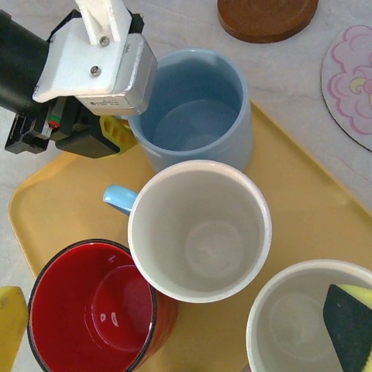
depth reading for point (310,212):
10.5 in.
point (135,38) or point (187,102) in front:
Point (135,38).
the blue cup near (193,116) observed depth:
11.6 in.
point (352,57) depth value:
12.1 in.
